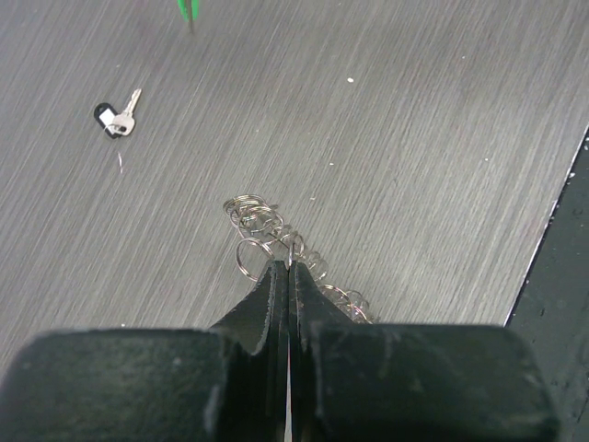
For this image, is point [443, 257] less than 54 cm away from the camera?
Yes.

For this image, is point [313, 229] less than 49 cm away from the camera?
Yes.

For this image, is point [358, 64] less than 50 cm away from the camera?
Yes.

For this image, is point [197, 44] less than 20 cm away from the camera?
No.

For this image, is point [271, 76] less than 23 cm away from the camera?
No.

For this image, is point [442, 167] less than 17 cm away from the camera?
No.

